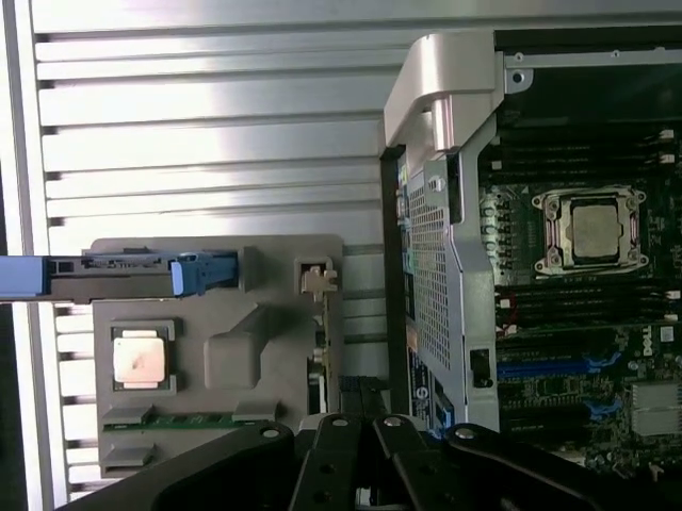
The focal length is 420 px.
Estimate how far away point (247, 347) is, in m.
0.231
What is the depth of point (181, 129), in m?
0.369
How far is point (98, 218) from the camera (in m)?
0.370
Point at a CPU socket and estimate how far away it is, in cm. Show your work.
Location: (590, 223)
Edge pixels: (546, 233), (639, 228)
Size in pixels = √((639 − 546)² + (233 − 228)²) = 93 px
True size ≈ 8.2 cm
Depth = focal length × true size / size in pixels = 420 × 8.2 / 93 = 37.0 cm
